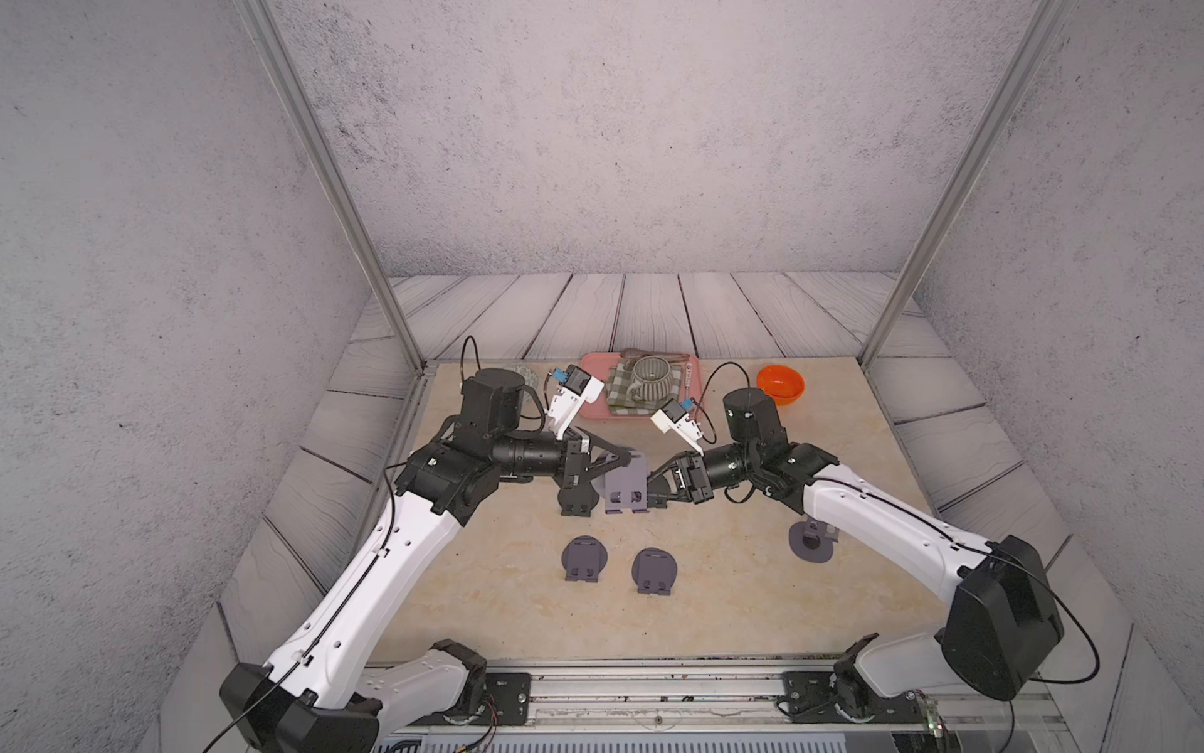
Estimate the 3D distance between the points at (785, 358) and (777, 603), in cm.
64.9
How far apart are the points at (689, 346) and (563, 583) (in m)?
0.67
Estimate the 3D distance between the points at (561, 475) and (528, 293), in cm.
66.5
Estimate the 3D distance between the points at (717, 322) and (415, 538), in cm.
92.4
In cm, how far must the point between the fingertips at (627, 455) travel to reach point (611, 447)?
3.2
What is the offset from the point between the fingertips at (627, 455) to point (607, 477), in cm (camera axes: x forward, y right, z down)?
-0.4, -2.7, 2.8
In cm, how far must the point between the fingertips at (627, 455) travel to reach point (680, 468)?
8.2
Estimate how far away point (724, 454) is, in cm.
66.6
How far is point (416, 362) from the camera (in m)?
1.25
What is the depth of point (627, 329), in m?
1.20
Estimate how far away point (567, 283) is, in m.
1.10
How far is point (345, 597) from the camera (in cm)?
41.4
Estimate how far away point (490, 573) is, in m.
0.88
